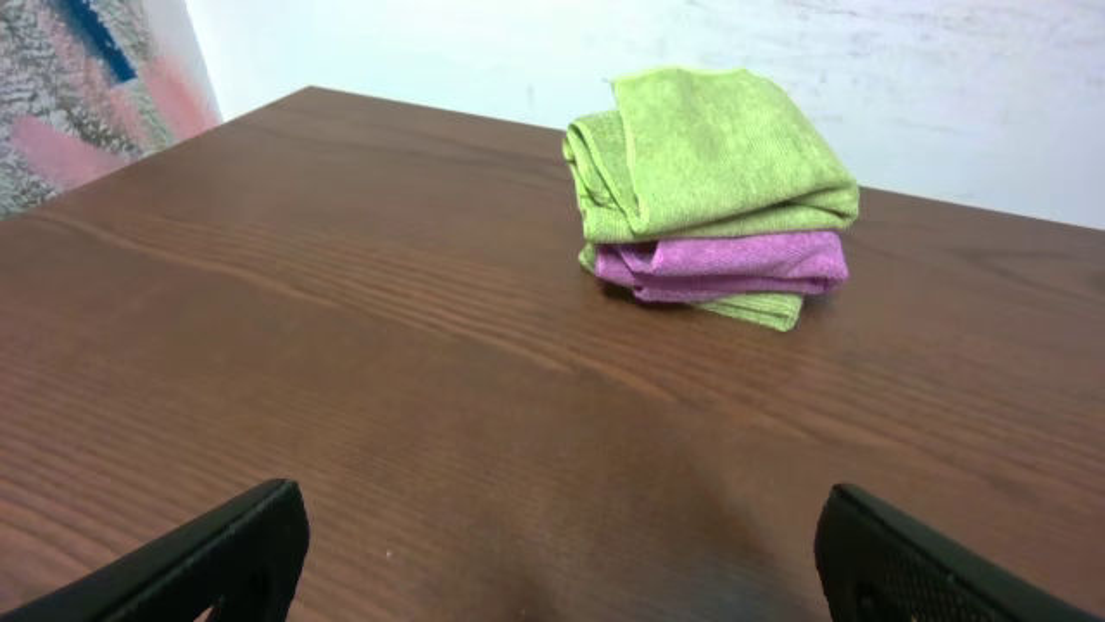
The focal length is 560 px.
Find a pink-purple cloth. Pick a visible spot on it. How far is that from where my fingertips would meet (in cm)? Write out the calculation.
Where the fingertips would meet: pixel (551, 511), depth: about 9.5 cm
Pink-purple cloth: pixel (743, 265), depth: about 32.6 cm
Ahead = object depth - fingertip depth = 32.6 - 9.5 = 23.1 cm
Right of the fingertips: about 10.9 cm
Down from the fingertips: about -6.1 cm
Distance = sqrt(ahead^2 + right^2 + down^2) = sqrt(23.1^2 + 10.9^2 + (-6.1)^2) = 26.3 cm
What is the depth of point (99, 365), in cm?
32.0
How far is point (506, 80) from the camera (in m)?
0.643
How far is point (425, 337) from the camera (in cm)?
35.1
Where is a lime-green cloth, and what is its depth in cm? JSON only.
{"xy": [717, 145], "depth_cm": 32.7}
